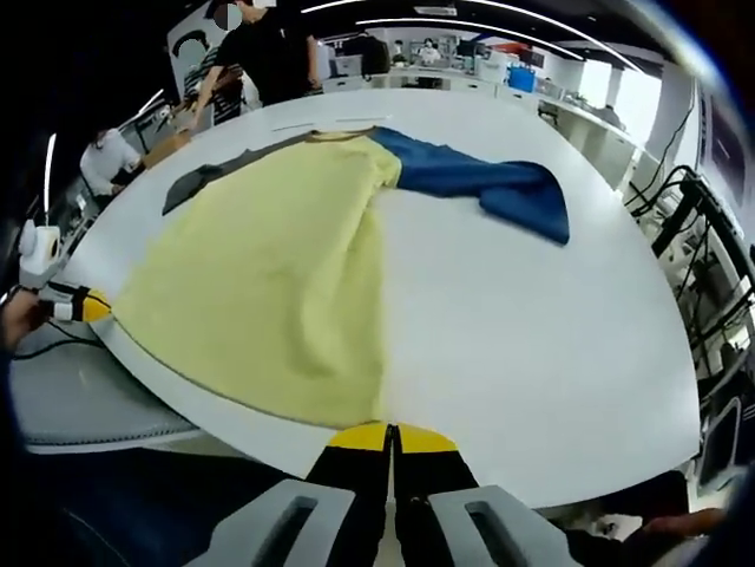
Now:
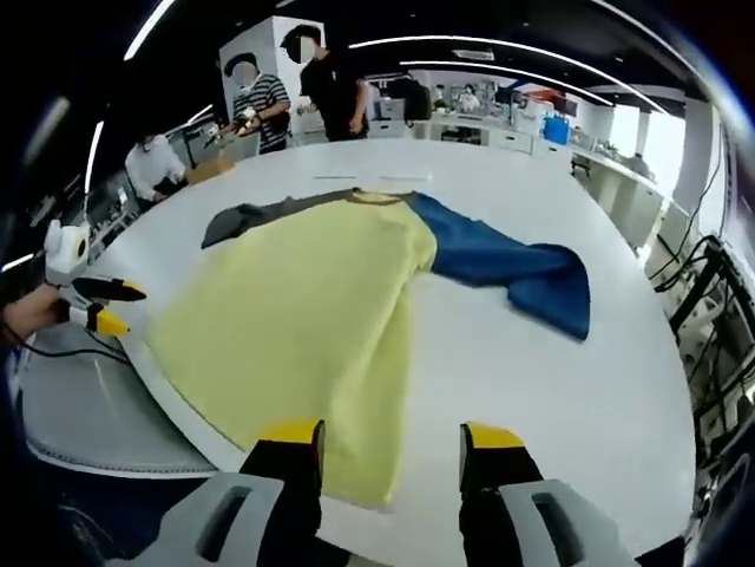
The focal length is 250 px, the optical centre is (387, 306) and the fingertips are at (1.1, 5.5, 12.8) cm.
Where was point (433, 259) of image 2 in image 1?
[398, 176]
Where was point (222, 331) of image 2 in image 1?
[187, 281]
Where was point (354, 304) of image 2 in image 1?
[318, 223]
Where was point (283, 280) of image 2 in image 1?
[245, 218]
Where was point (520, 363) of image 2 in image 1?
[501, 263]
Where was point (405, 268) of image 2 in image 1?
[369, 185]
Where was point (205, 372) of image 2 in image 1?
[175, 327]
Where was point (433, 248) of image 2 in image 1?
[397, 167]
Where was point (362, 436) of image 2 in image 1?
[340, 348]
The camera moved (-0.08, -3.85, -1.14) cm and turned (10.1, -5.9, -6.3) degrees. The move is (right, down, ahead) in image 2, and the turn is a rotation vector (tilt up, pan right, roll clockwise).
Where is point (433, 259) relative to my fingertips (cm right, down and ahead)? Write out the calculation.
In image 1: (398, 176)
Lens distortion: too large to triangulate
Depth ≈ 26.6 cm
Right of the camera = (x − centre x) × depth ÷ focal length = (433 − 387) × 26.6 ÷ 250 = 4.9 cm
Down from the camera = (y − centre y) × depth ÷ focal length = (259 − 306) × 26.6 ÷ 250 = -5.0 cm
From the fingertips = (right, down, depth) − fingertips = (4.9, -5.0, 26.6) − (1.1, 5.5, 12.8) = (3.8, -10.5, 13.8) cm
If I closed now, would that point be between the fingertips? no
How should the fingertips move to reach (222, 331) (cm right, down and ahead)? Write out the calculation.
In image 1: (187, 281)
Lens distortion: too large to triangulate
Depth ≈ 21.9 cm
Right of the camera ≈ -17.2 cm
Down from the camera ≈ 2.6 cm
From the fingertips = (right, down, depth) − fingertips = (-17.2, 2.6, 21.9) − (1.1, 5.5, 12.8) = (-18.3, -2.9, 9.1) cm
If I closed now, would that point be between the fingertips? no
